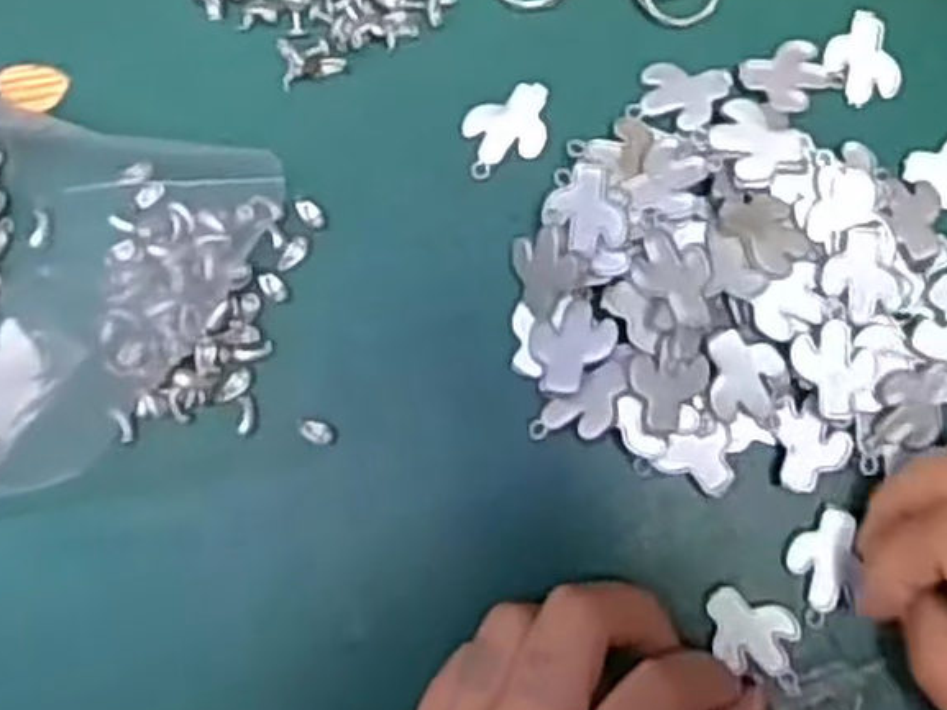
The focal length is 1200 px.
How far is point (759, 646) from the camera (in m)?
0.300
